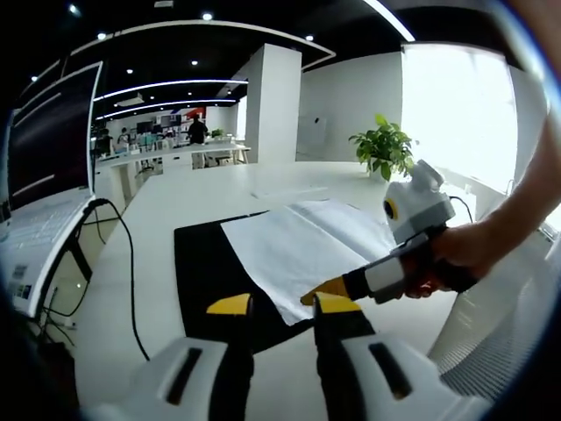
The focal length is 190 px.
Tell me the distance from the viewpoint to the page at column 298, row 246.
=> 1.1 feet
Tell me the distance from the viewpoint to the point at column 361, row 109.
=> 8.4 feet
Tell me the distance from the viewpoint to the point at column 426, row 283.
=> 0.4 feet
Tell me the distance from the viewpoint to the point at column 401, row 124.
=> 6.7 feet
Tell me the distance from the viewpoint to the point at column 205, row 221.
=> 1.4 feet
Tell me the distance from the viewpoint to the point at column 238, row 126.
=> 18.3 feet
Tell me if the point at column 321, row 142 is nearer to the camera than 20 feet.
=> yes
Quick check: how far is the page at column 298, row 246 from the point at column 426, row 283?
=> 0.8 feet
